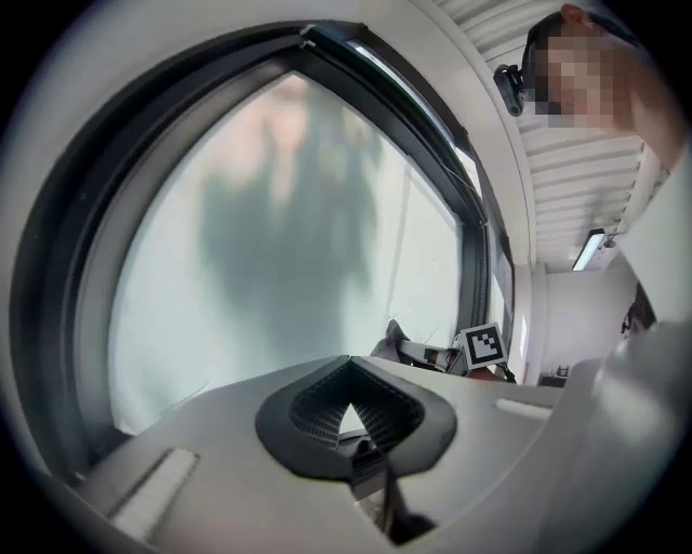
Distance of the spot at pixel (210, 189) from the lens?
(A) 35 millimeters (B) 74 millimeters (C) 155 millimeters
C

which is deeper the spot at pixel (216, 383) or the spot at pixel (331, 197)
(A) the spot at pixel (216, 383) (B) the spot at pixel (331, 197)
B

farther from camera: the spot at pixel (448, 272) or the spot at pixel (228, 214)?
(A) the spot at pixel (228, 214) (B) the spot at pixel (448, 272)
B

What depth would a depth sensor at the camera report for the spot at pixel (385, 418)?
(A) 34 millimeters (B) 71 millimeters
B

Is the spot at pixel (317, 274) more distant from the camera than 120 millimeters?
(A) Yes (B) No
A

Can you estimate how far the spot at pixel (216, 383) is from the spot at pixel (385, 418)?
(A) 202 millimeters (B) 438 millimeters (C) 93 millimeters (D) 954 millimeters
A

